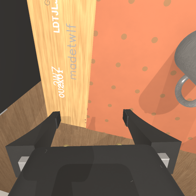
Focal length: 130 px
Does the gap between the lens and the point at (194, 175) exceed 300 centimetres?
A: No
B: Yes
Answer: A
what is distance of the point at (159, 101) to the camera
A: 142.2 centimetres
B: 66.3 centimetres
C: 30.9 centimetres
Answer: C
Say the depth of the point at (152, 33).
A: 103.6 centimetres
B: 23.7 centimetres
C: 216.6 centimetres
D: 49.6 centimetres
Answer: B
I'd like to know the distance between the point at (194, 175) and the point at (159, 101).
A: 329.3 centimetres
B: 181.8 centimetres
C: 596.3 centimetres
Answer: B
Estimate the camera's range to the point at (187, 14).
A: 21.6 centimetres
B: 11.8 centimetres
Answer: A
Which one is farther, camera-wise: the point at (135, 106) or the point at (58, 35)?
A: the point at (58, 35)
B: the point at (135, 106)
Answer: B
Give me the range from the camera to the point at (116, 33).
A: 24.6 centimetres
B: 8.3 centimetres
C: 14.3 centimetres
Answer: A
